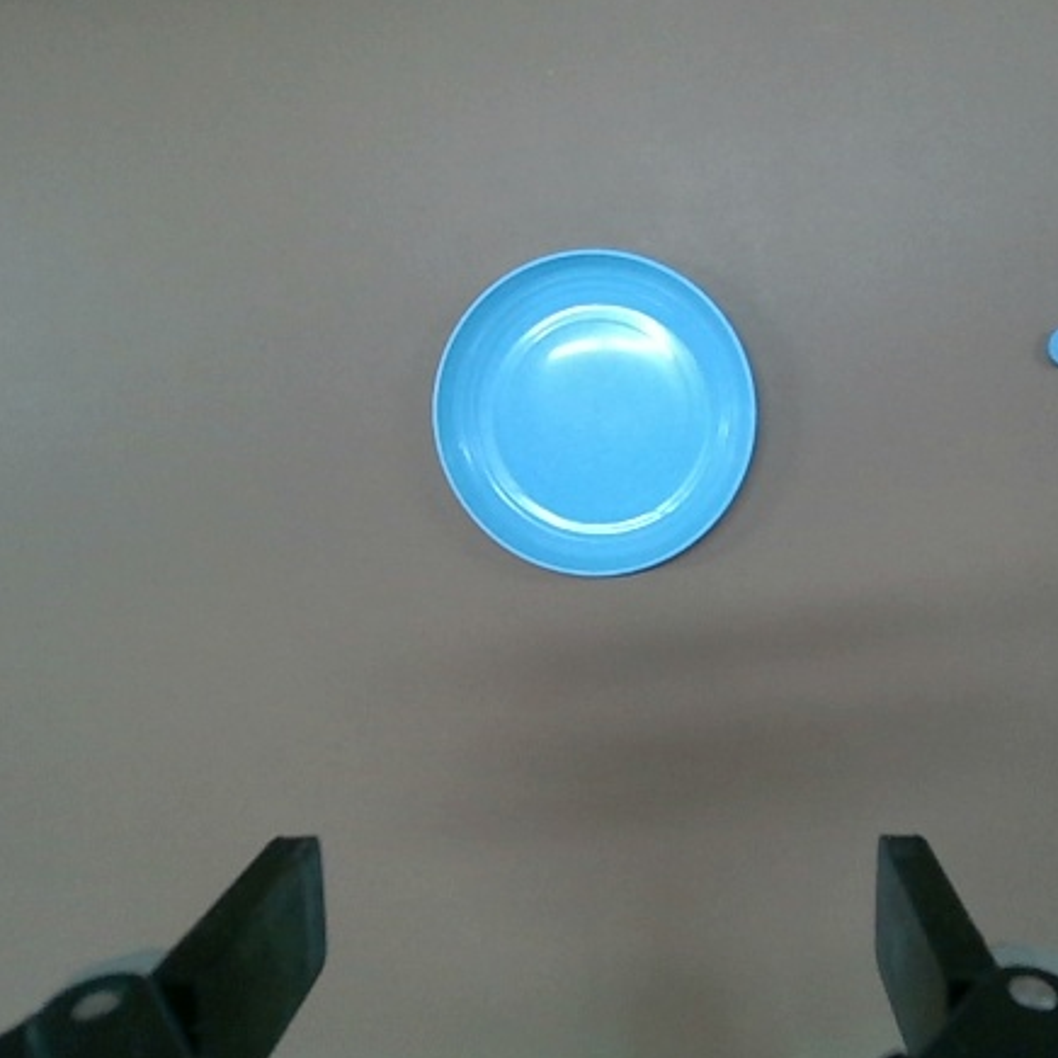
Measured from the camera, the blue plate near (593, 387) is 59 centimetres away.
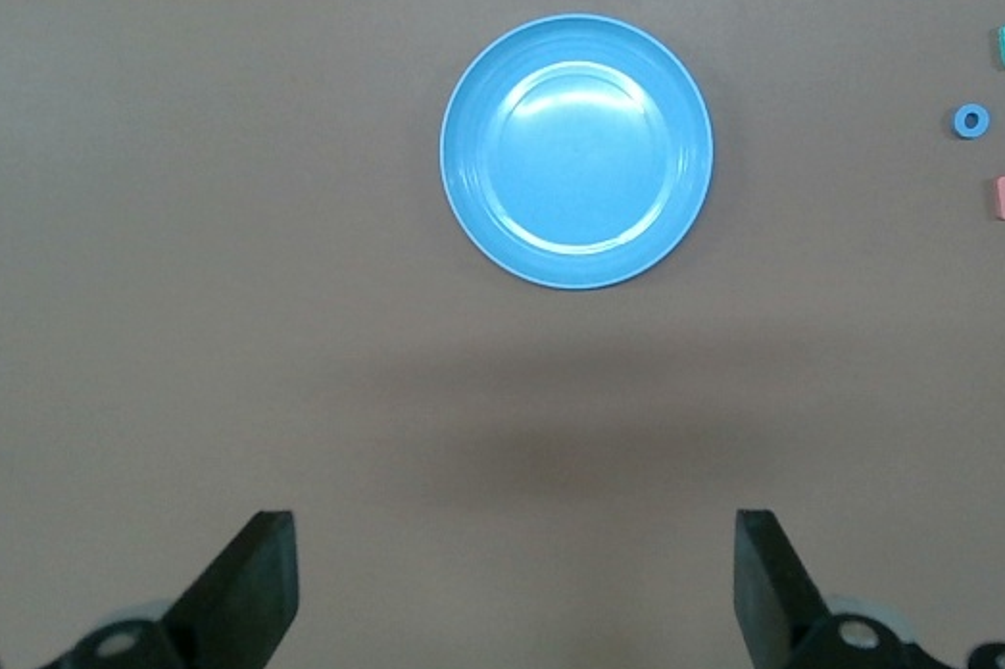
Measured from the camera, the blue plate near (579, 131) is 55 centimetres away.
